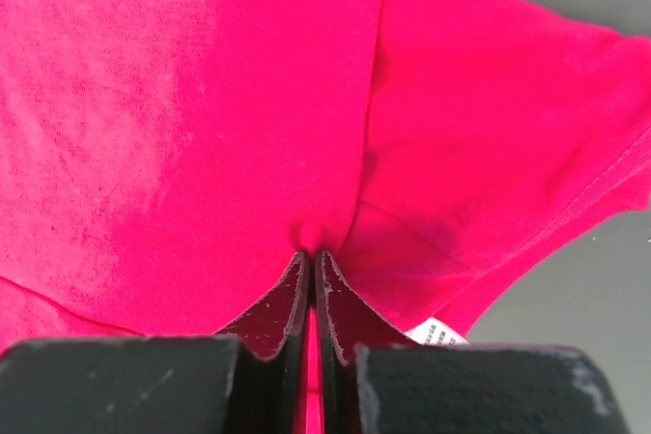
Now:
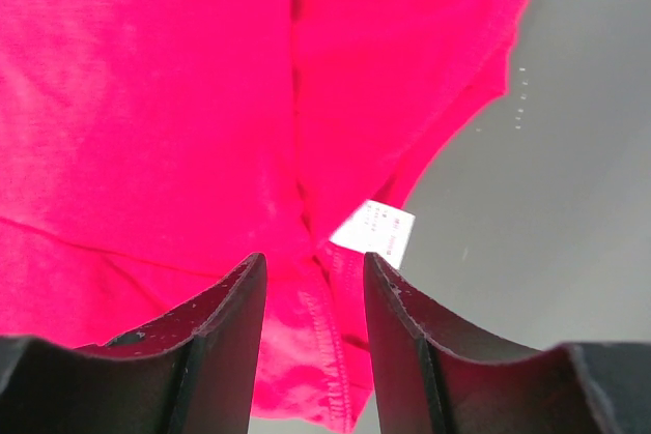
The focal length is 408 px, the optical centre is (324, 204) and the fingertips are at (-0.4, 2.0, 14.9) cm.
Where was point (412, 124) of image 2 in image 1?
[508, 243]
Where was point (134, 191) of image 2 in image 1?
[151, 265]
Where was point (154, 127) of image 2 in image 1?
[184, 198]
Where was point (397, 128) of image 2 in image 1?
[487, 244]
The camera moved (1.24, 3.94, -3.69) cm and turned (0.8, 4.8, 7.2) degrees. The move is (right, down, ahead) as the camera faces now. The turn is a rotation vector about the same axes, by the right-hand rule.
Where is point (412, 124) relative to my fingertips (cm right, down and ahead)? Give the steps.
In image 1: (508, 243)
Lens distortion: small
Without the rotation = (508, 243) rotated by (-0.8, -4.8, -7.2) degrees = (472, 227)
Shift in y = 227 − 124 = 103 px
Pixels from centre = 227 − 204 = 23 px
Depth = (focal length × move down − pixels from centre × move ahead) / shift = (408 × 3.94 − 23 × (-3.69)) / 103 = (1607.52 − (-84.87)) / 103 = 1692.39 / 103 = 16.4 cm
Right of the camera = (x − centre x) × depth / focal length = (412 − 324) × 16.4 / 408 = 3.5 cm
Down from the camera = (y − centre y) × depth / focal length = (124 − 204) × 16.4 / 408 = -3.2 cm
From the fingertips = (right, down, depth) − fingertips = (3.5, -3.2, 16.4) − (-0.4, 2.0, 14.9) = (3.9, -5.2, 1.5) cm
Between the fingers? no
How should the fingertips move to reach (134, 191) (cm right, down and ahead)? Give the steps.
In image 1: (151, 265)
Lens distortion: small
Without the rotation = (151, 265) rotated by (-0.8, -4.8, -7.2) degrees = (119, 298)
Shift in y = 298 − 191 = 107 px
Pixels from centre = 298 − 204 = 94 px
Depth = (focal length × move down − pixels from centre × move ahead) / shift = (408 × 3.94 − 94 × (-3.69)) / 107 = (1607.52 − (-346.86)) / 107 = 1954.38 / 107 = 18.3 cm
Right of the camera = (x − centre x) × depth / focal length = (134 − 324) × 18.3 / 408 = -8.5 cm
Down from the camera = (y − centre y) × depth / focal length = (191 − 204) × 18.3 / 408 = -0.6 cm
From the fingertips = (right, down, depth) − fingertips = (-8.5, -0.6, 18.3) − (-0.4, 2.0, 14.9) = (-8.1, -2.6, 3.4) cm
Between the fingers? no
